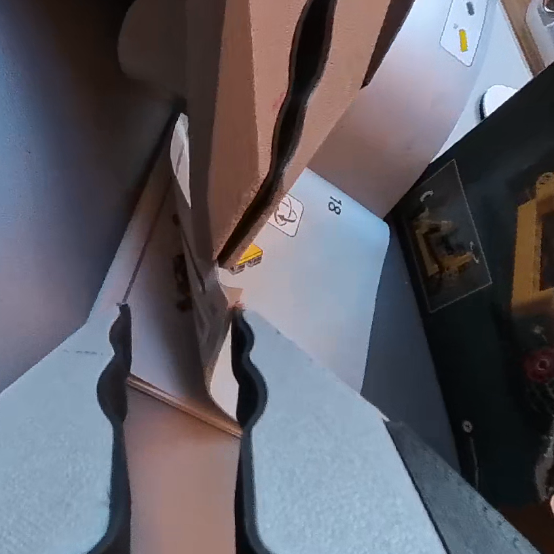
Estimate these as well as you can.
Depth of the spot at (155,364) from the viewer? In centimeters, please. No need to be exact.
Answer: 16 cm
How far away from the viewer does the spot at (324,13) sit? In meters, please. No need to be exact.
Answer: 0.15 m
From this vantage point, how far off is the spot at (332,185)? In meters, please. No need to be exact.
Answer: 0.25 m
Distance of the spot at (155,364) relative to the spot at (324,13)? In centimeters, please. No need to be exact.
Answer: 10 cm
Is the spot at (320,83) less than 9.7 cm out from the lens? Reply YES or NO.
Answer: NO
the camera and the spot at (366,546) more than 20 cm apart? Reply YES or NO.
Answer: NO
